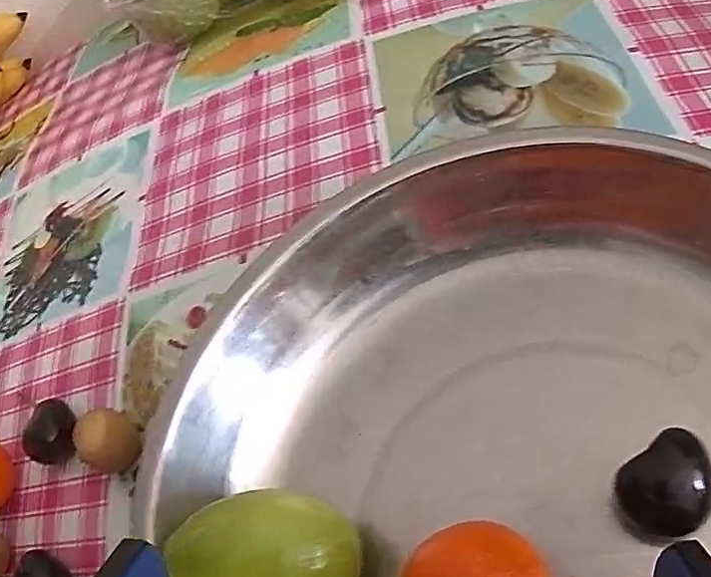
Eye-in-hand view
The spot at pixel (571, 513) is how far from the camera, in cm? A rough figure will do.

Roughly 15 cm.

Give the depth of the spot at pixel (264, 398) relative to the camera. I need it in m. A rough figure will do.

Around 0.20 m.

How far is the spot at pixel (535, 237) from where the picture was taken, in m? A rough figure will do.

Looks like 0.20 m.

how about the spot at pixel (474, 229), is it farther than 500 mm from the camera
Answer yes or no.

No

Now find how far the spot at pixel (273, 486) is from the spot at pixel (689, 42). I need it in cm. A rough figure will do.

Looks like 25 cm.

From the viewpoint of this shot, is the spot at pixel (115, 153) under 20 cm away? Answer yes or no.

No

